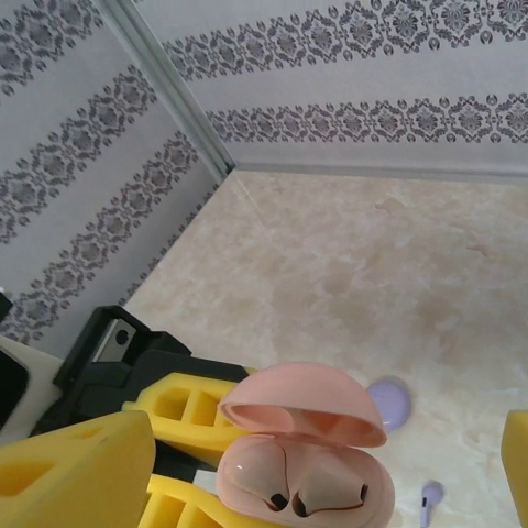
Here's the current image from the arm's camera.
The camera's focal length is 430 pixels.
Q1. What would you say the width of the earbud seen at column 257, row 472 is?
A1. 0.6 inches

